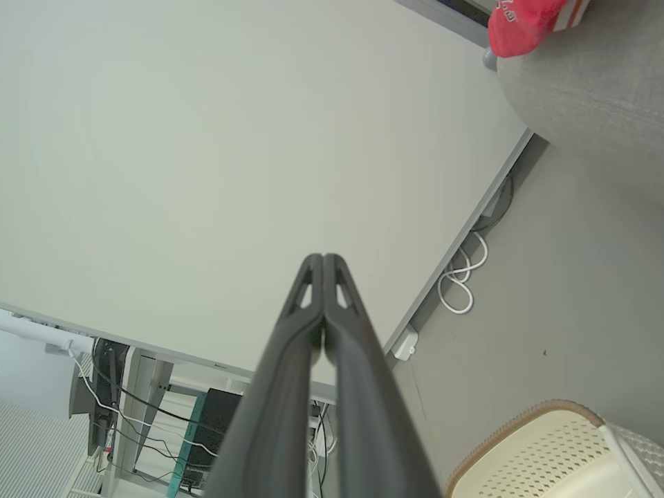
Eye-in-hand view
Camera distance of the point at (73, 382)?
129.0 centimeters.
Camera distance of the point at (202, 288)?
84.7 centimeters.
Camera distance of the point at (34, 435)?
220.5 centimeters.
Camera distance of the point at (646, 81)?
20.3 centimeters.
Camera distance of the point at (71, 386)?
129.6 centimeters.
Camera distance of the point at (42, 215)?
73.0 centimeters.
